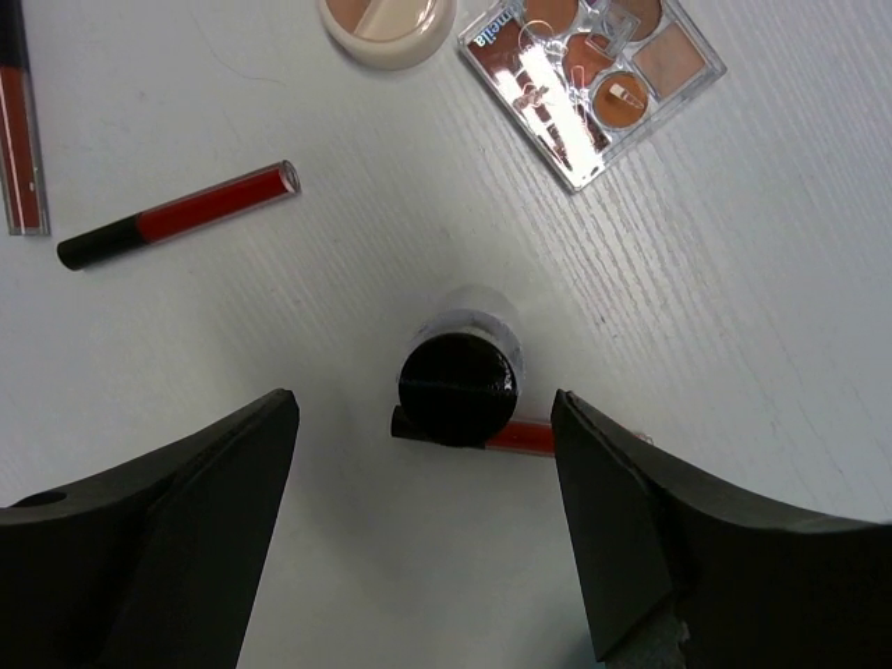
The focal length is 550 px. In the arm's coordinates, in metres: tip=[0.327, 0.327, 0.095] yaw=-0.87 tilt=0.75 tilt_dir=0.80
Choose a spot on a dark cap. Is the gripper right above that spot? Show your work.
Dark cap: pixel (460, 377)
Spot straight below the gripper: (423, 403)
Error right in the picture ≈ 0.010 m
Error up in the picture ≈ 0.011 m
Picture right, in the arm's axes = (cos(yaw), sin(yaw)) = (cos(-0.87), sin(-0.87)) = (0.645, -0.764)
Picture up, in the arm's axes = (-sin(yaw), cos(yaw)) = (0.764, 0.645)
Move = error right × picture right + error up × picture up = 0.010 × (0.645, -0.764) + 0.011 × (0.764, 0.645) = (0.015, -0.001) m
Target = tip + move = (0.327, 0.327) + (0.015, -0.001) = (0.342, 0.326) m
Length of the move = √(0.015² + (-0.001)²) = 0.015 m
Lined up (within 0.02 m)? 0.015 < 0.02, so yes
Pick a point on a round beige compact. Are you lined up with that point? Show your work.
Round beige compact: pixel (388, 21)
Spot straight below the gripper: (423, 403)
Error right in the picture ≈ -0.020 m
Error up in the picture ≈ 0.122 m
Picture right, in the arm's axes = (cos(yaw), sin(yaw)) = (cos(-0.87), sin(-0.87)) = (0.645, -0.764)
Picture up, in the arm's axes = (-sin(yaw), cos(yaw)) = (0.764, 0.645)
Move = error right × picture right + error up × picture up = -0.020 × (0.645, -0.764) + 0.122 × (0.764, 0.645) = (0.080, 0.094) m
Target = tip + move = (0.327, 0.327) + (0.080, 0.094) = (0.407, 0.421) m
Length of the move = √(0.080² + 0.094²) = 0.123 m
Lined up (within 0.02 m)? 0.123 ≥ 0.02, so no
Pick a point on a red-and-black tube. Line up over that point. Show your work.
Red-and-black tube: pixel (526, 436)
Spot straight below the gripper: (423, 403)
Error right in the picture ≈ 0.031 m
Error up in the picture ≈ -0.030 m
Picture right, in the arm's axes = (cos(yaw), sin(yaw)) = (cos(-0.87), sin(-0.87)) = (0.645, -0.764)
Picture up, in the arm's axes = (-sin(yaw), cos(yaw)) = (0.764, 0.645)
Move = error right × picture right + error up × picture up = 0.031 × (0.645, -0.764) + (-0.030) × (0.764, 0.645) = (-0.003, -0.043) m
Target = tip + move = (0.327, 0.327) + (-0.003, -0.043) = (0.324, 0.284) m
Length of the move = √((-0.003)² + (-0.043)²) = 0.043 m
Lined up to begin with (within 0.02 m)? 0.043 ≥ 0.02, so no
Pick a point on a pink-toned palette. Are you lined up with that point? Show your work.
Pink-toned palette: pixel (593, 77)
Spot straight below the gripper: (423, 403)
Error right in the picture ≈ 0.052 m
Error up in the picture ≈ 0.105 m
Picture right, in the arm's axes = (cos(yaw), sin(yaw)) = (cos(-0.87), sin(-0.87)) = (0.645, -0.764)
Picture up, in the arm's axes = (-sin(yaw), cos(yaw)) = (0.764, 0.645)
Move = error right × picture right + error up × picture up = 0.052 × (0.645, -0.764) + 0.105 × (0.764, 0.645) = (0.114, 0.028) m
Target = tip + move = (0.327, 0.327) + (0.114, 0.028) = (0.441, 0.355) m
Length of the move = √(0.114² + 0.028²) = 0.117 m
Lined up (within 0.02 m)? 0.117 ≥ 0.02, so no
